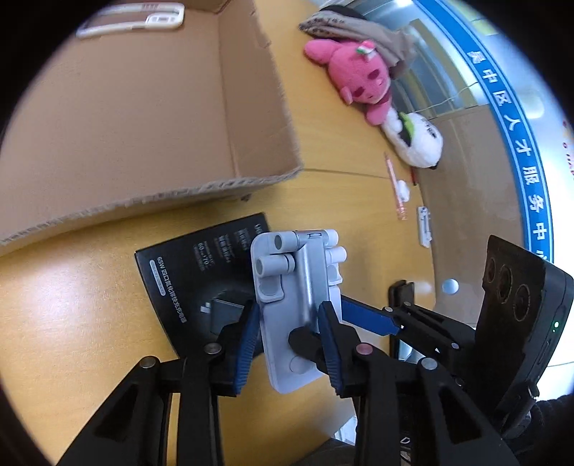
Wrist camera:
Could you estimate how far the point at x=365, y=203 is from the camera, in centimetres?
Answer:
35.0
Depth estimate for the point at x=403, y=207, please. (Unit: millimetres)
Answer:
470
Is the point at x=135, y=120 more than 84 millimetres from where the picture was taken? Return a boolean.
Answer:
True
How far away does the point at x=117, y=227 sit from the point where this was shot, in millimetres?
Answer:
131
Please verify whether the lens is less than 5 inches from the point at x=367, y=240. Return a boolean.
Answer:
False
